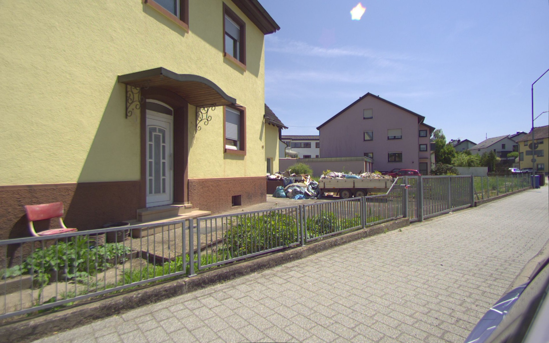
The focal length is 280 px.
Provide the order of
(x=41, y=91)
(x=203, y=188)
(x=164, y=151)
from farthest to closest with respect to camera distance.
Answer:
(x=203, y=188), (x=164, y=151), (x=41, y=91)

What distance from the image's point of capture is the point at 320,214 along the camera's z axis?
8.55 metres

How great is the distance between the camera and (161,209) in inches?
237

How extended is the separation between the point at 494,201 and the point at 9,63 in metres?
16.8

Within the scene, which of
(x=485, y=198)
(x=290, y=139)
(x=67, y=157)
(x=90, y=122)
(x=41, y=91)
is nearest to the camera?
(x=41, y=91)

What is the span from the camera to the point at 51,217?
4166 mm

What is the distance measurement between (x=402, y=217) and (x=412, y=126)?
106ft

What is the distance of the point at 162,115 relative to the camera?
6.68m

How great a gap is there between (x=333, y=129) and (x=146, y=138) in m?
35.9

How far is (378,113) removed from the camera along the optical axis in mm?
37381

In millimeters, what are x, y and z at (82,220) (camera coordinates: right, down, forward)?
(-3067, 816, 4626)

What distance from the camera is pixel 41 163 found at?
13.7 ft

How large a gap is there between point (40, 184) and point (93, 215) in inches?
37.7

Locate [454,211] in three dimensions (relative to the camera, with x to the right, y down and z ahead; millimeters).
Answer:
(6426, 1443, 9913)

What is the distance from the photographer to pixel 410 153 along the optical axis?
117ft

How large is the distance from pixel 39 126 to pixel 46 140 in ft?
0.71

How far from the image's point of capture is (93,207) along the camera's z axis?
4799mm

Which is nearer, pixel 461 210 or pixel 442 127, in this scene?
pixel 461 210

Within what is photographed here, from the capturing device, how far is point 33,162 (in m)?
4.07

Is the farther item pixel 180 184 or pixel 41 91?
pixel 180 184

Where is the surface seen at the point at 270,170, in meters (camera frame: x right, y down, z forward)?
(0.01, 0.12, 18.58)

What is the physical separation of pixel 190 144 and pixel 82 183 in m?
2.84

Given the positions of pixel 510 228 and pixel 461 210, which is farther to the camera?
pixel 461 210
